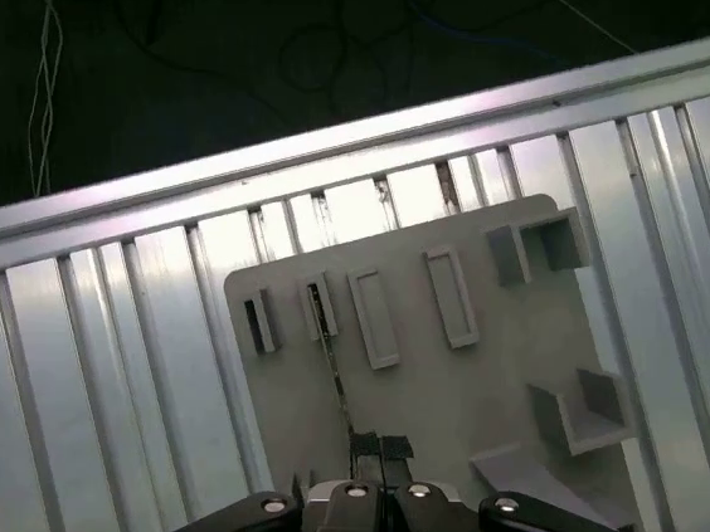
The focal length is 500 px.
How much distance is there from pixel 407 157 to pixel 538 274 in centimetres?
10.7

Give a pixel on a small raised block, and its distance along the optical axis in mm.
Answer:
(315,310), 273 mm

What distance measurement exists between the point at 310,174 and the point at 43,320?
18.4 centimetres

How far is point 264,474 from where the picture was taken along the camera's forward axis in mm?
298

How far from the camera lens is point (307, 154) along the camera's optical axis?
1.009 ft

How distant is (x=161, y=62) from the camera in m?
1.125

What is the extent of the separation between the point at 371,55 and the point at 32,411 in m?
1.053

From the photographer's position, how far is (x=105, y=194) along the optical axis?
0.982ft

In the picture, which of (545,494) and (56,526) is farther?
(56,526)

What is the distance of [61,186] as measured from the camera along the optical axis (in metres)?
1.103

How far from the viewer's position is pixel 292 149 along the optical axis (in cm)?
30.7

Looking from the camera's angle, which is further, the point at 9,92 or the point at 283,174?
the point at 9,92

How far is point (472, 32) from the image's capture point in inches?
45.74

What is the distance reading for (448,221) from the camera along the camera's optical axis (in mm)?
303

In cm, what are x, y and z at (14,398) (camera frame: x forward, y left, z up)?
(29.1, 20.4, -7.9)

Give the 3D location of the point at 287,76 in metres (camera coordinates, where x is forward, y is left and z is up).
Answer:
(1.134, 0.154, 0.435)

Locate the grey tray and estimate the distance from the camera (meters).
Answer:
(450, 394), 0.297 meters

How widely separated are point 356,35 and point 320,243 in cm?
98.8

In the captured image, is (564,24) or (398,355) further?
(564,24)
